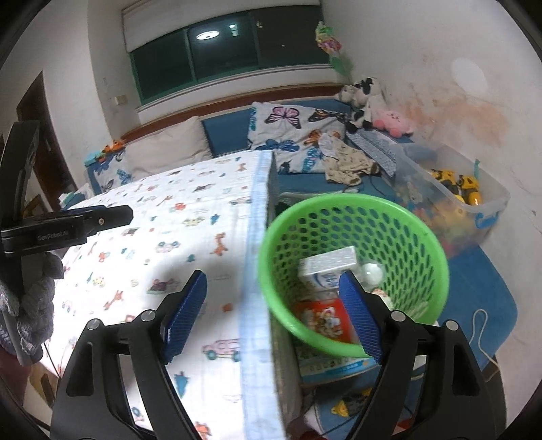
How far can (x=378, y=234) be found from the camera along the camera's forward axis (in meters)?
0.353

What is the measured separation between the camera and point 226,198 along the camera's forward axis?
1.410ft

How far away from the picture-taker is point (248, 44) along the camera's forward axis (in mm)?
1511

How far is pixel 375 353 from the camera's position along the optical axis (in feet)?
0.198

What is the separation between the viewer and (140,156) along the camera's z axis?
1.141 meters

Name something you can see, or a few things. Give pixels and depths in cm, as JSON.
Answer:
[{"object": "grey-white carton", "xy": [328, 267], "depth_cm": 33.6}, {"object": "red package", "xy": [325, 317], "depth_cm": 26.4}, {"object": "printed blanket", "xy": [169, 237], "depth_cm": 35.8}, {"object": "green perforated basket", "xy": [398, 248], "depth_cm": 32.5}]

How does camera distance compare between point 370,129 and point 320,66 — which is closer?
point 370,129

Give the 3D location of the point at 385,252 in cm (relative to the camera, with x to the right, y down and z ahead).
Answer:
(21.6, 6.5, 35.5)

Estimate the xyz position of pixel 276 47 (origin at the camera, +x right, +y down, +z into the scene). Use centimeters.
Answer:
(3.9, -166.8, 153.6)

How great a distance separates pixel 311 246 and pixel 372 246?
0.123 meters

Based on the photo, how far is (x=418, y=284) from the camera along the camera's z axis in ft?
0.852

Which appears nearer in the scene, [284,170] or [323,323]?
[323,323]

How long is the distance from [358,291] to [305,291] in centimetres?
30.8

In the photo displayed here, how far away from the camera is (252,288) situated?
0.815 feet

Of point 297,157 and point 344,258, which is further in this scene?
point 297,157

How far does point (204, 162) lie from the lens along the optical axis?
2.096ft

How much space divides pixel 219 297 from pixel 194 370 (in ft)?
0.328

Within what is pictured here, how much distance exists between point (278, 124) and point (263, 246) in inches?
40.93
